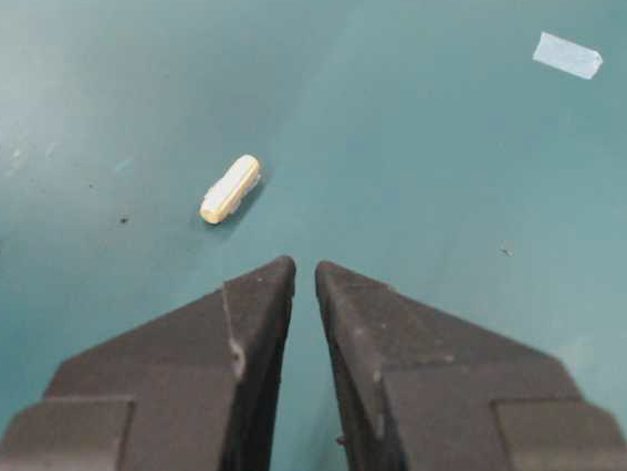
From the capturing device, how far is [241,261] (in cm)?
20.2

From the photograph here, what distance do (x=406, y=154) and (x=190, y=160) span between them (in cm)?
7.0

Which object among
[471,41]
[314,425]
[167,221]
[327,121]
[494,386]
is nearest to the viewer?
[494,386]

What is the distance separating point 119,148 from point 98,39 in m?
0.046

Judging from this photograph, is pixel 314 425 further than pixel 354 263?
No

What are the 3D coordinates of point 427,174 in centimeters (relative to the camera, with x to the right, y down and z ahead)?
(3.7, -2.0, 23.3)

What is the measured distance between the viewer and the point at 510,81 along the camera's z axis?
0.265 metres

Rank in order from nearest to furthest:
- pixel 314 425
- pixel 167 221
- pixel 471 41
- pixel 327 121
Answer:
pixel 314 425 → pixel 167 221 → pixel 327 121 → pixel 471 41

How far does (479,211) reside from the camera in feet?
0.751

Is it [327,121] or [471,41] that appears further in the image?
[471,41]

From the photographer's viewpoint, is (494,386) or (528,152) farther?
(528,152)

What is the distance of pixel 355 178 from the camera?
0.226 m

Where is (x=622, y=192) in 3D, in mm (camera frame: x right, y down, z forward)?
(105, -14, 246)

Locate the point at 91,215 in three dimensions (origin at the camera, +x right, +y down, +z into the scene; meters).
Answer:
(-0.062, -0.006, 0.202)

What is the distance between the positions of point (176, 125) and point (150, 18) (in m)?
0.048

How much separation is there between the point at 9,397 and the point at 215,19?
0.146 meters

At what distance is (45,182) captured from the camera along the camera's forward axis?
0.204m

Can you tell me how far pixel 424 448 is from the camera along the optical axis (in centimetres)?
7.3

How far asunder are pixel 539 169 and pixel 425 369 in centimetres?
17.6

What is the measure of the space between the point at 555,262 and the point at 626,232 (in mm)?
32

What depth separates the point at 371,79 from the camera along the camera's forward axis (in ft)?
0.826

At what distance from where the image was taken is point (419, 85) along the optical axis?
10.03 inches

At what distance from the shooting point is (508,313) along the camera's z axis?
21.0cm
